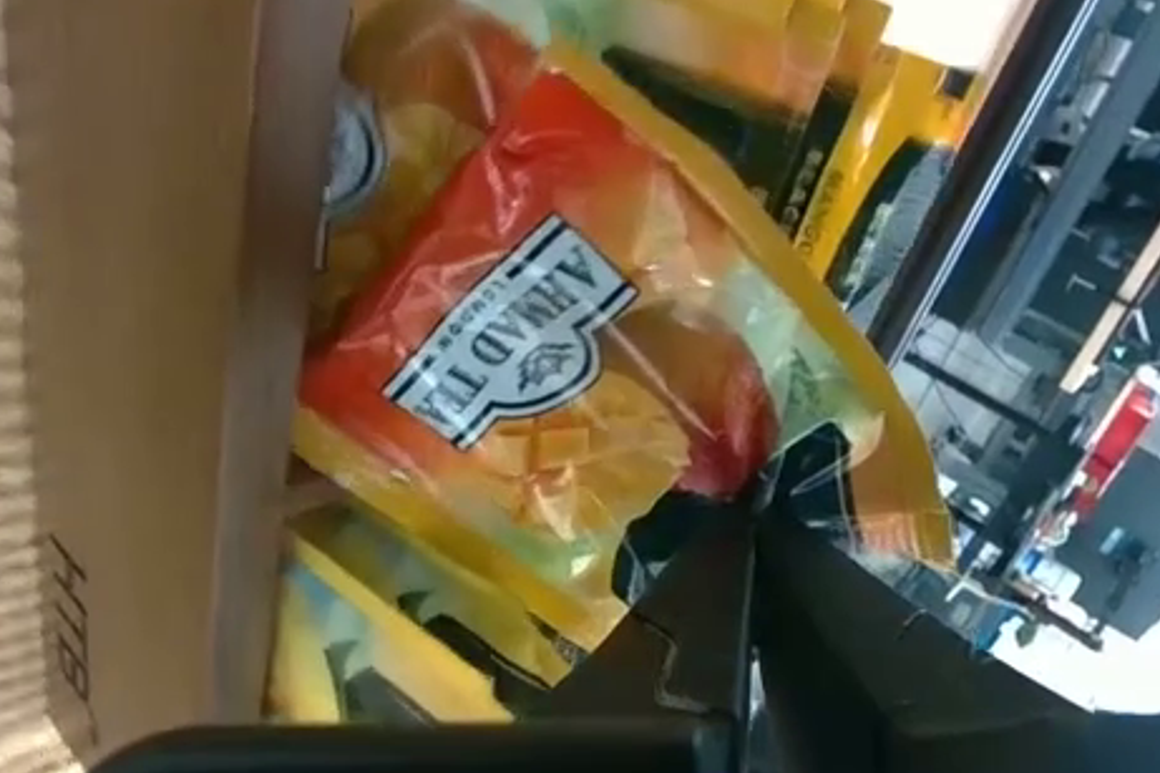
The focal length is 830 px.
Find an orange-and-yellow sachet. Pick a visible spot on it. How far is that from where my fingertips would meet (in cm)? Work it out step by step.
Where the fingertips would meet: pixel (770, 557), depth ≈ 10.9 cm
Orange-and-yellow sachet: pixel (569, 381), depth ≈ 9.7 cm
Forward = object depth - fingertip depth = 9.7 - 10.9 = -1.2 cm
Right of the fingertips ≈ -2.5 cm
Down from the fingertips ≈ -2.3 cm
Distance = √(forward² + right² + down²) = √((-1.2)² + (-2.5)² + (-2.3)²) = 3.6 cm
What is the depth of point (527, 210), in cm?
9.1
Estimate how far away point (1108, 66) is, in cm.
260.0
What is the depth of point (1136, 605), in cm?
306.1
